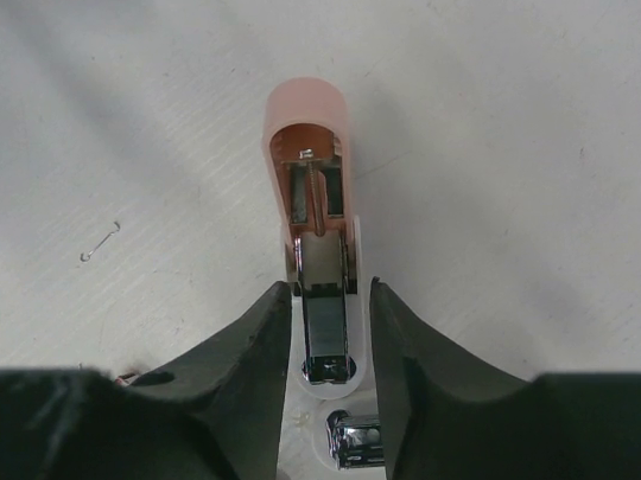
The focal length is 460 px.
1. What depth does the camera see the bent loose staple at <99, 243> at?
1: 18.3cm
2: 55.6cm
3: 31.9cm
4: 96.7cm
1: 18.3cm
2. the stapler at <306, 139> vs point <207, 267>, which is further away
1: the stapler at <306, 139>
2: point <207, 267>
2: point <207, 267>
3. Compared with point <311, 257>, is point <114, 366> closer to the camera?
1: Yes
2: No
2: No
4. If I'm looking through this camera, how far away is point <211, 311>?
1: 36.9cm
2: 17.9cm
2: 17.9cm
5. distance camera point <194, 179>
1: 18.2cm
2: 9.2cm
1: 18.2cm
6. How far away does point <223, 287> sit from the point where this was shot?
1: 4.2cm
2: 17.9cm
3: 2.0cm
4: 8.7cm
2: 17.9cm
